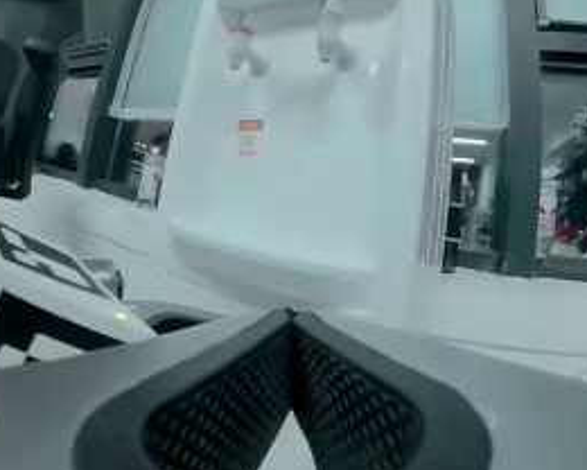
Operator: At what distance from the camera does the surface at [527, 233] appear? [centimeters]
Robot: 76.4 centimeters.
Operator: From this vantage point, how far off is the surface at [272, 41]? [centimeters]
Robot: 34.8 centimeters.
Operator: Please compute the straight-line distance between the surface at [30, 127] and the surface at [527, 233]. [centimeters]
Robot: 122.7 centimeters.
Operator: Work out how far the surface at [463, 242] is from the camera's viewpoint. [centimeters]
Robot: 89.6 centimeters.
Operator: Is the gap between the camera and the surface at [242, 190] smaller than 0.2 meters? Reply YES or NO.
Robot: NO.
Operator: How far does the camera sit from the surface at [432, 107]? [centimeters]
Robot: 24.8 centimeters.
